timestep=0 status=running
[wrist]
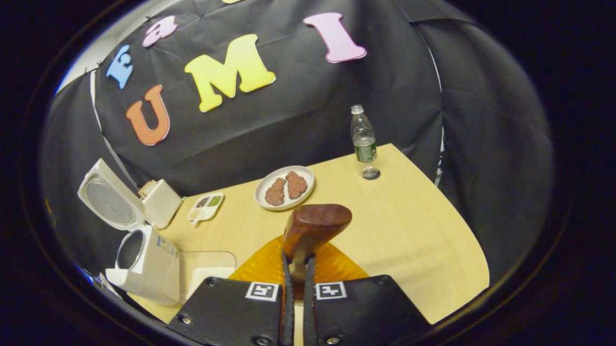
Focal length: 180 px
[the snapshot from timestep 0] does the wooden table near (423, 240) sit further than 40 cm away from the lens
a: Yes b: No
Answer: b
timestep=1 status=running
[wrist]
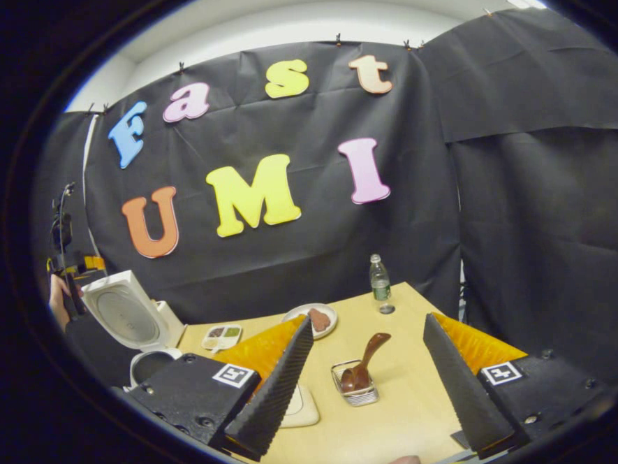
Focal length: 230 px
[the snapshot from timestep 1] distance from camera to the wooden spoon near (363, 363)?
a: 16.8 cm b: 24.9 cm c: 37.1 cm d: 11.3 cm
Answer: c
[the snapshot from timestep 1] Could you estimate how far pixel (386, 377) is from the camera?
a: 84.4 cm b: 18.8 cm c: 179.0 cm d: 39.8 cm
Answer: d
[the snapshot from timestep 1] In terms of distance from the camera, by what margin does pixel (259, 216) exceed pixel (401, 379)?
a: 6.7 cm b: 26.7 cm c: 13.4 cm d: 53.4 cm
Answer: d
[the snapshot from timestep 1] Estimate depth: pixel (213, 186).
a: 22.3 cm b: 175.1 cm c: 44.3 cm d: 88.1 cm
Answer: d
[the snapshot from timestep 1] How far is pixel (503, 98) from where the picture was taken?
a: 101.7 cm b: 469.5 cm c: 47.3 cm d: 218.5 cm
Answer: c
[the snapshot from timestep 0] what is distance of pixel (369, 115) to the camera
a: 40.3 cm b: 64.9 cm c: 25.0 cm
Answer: b
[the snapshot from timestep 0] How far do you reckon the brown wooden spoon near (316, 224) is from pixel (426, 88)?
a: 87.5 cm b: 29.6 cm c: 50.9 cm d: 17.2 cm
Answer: a
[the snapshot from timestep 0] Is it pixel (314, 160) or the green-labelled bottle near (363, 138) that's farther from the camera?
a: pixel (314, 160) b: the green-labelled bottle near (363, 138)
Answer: a
